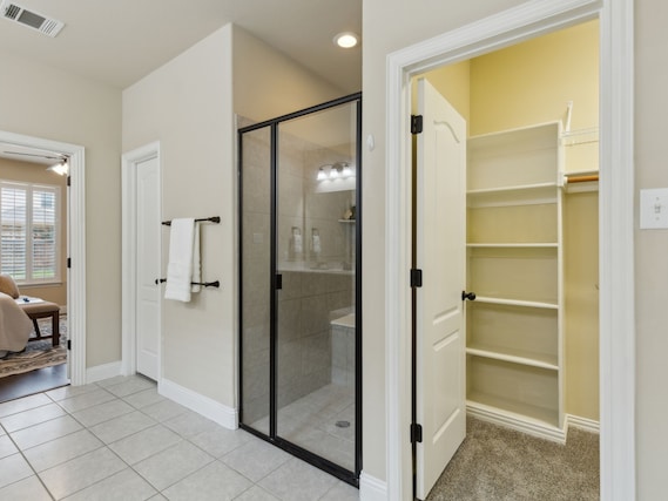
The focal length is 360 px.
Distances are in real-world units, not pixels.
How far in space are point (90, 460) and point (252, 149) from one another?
2.18 metres

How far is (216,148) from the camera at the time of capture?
261 cm

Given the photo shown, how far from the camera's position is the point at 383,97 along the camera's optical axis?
1.72 m

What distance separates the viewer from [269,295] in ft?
7.96

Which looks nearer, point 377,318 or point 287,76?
point 377,318

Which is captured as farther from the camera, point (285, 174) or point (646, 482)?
point (285, 174)

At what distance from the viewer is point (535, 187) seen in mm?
2413

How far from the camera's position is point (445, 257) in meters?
2.01

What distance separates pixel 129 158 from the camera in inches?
136

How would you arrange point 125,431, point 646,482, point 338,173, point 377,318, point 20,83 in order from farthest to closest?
point 20,83 > point 125,431 > point 338,173 > point 377,318 > point 646,482

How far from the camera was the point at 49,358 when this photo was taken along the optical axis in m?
4.04

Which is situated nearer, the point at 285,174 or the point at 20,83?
the point at 285,174

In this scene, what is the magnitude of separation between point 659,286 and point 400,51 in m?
1.35

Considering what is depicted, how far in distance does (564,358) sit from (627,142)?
1784 millimetres

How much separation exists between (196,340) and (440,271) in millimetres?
1932

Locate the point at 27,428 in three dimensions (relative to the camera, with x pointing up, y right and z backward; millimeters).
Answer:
(-1251, -2151, -2499)

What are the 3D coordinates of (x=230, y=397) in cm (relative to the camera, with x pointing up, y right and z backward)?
(-103, -73, -253)

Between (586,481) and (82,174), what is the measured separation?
4.37 metres

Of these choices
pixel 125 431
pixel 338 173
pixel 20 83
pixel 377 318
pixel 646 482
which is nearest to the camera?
pixel 646 482

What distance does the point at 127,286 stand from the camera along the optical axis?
11.5ft

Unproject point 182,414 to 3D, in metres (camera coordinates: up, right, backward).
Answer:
(-1.25, -1.15, -2.73)

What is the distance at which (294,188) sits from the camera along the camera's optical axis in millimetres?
2334

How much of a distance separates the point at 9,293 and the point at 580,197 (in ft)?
22.8
